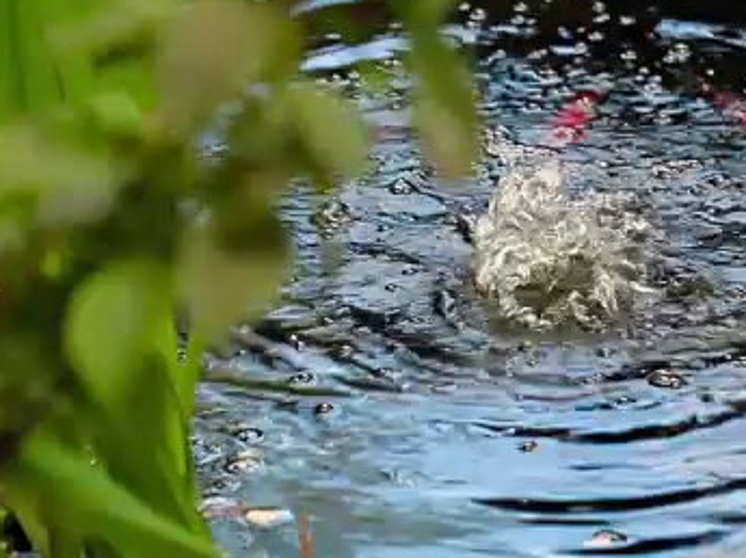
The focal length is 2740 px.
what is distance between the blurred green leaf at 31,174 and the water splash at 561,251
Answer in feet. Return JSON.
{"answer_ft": 4}
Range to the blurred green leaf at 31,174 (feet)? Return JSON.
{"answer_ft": 4}
